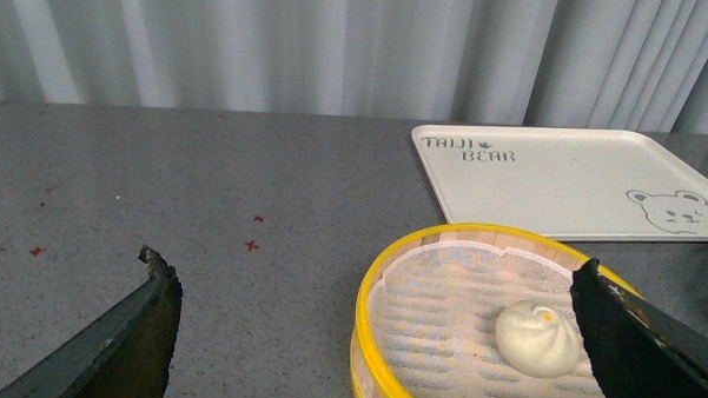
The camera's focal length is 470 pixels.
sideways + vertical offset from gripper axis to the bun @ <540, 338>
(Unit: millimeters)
right by 140 millimeters, down by 190 millimeters

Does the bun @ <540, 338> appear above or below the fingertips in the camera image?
below

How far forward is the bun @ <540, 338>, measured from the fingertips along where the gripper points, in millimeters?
155 millimeters

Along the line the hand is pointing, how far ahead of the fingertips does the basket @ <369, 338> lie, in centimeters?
12.8 centimeters

